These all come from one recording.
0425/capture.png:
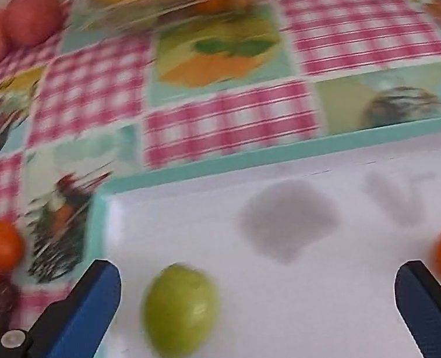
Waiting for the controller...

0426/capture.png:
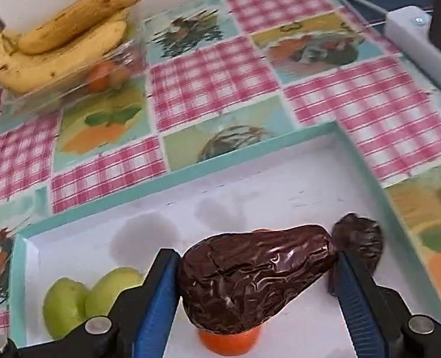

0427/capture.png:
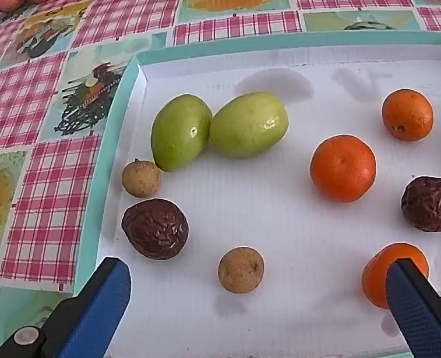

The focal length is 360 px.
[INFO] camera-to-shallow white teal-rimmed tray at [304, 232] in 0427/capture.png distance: 0.207 meters
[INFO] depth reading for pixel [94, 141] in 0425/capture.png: 0.271 meters
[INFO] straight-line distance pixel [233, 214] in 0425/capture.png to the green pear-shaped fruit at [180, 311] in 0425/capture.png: 0.074 meters
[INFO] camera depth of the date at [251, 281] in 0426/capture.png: 0.103 meters
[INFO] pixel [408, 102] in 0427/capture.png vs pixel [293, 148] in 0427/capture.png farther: pixel [293, 148] in 0427/capture.png
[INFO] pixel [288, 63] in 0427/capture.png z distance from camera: 0.280 meters
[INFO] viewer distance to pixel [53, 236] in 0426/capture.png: 0.293 meters
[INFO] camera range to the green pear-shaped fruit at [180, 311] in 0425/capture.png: 0.164 meters
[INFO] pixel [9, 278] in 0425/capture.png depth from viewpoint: 0.238 meters
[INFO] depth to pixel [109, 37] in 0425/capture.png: 0.346 meters
